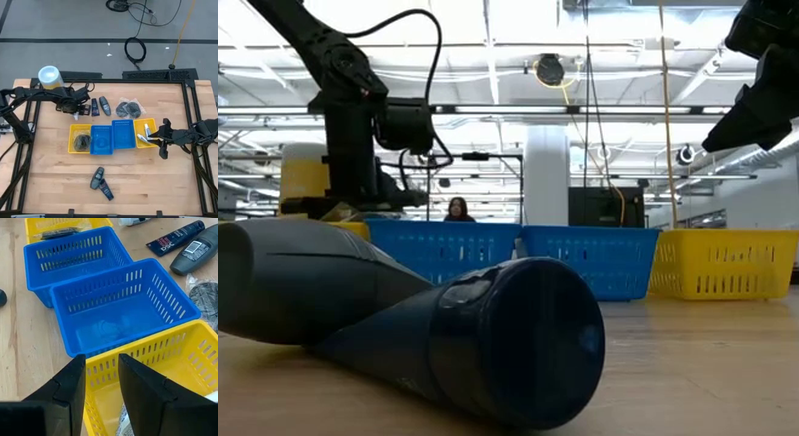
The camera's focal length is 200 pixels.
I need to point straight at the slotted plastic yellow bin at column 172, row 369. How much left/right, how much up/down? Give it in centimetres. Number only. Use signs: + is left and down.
-9.8, 7.3
